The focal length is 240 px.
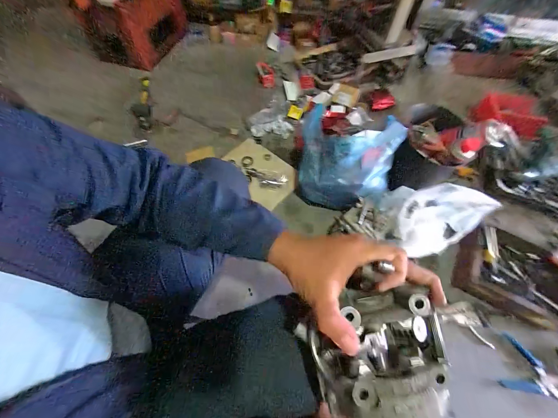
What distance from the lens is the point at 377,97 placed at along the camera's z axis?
1.14m

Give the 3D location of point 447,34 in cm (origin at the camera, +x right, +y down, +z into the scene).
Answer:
(87.7, -91.0, 124.8)

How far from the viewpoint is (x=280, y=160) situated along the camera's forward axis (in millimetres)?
966

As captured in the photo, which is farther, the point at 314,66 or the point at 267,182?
the point at 314,66

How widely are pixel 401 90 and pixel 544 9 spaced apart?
0.80m

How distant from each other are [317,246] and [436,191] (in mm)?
584

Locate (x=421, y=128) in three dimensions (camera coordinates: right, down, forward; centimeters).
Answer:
(44.9, -25.5, 75.8)

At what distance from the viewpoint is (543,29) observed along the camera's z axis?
1.20 m

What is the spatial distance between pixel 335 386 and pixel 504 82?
5.750ft

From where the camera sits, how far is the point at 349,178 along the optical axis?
703 millimetres

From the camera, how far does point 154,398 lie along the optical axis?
30.2 centimetres

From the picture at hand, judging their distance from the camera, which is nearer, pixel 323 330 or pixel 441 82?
pixel 323 330

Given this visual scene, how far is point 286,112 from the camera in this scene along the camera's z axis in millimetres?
1124

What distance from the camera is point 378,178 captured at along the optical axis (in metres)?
0.72

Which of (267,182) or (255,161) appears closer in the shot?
(267,182)

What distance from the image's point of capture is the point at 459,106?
1.40m

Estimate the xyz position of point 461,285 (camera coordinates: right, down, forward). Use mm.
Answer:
(536, 224, 705)

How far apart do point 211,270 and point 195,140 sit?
0.79 metres

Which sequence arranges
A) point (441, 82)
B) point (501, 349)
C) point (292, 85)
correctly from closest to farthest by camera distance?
point (501, 349) → point (292, 85) → point (441, 82)

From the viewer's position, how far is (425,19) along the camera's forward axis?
123.3 centimetres

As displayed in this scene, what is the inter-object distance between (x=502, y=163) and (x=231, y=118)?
106.8 cm

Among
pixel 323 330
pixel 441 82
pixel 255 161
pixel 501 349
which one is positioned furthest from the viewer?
pixel 441 82

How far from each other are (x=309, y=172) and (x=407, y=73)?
88.7 cm
